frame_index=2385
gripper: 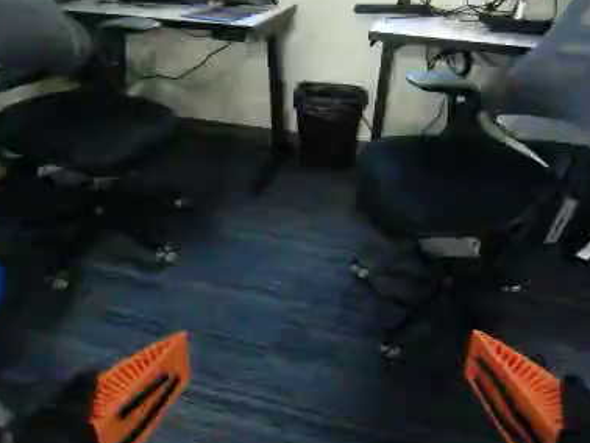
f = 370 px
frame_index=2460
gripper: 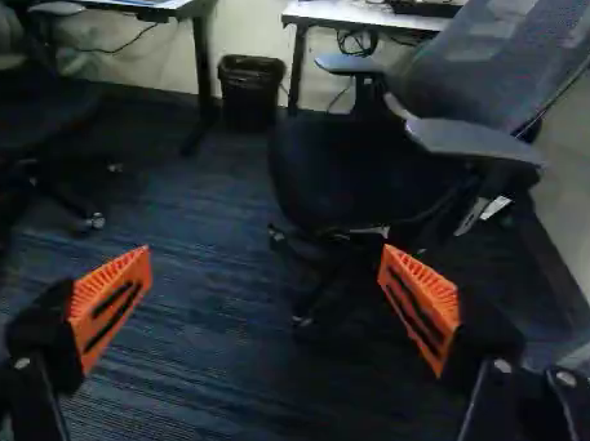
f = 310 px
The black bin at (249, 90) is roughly 1.1 feet across.
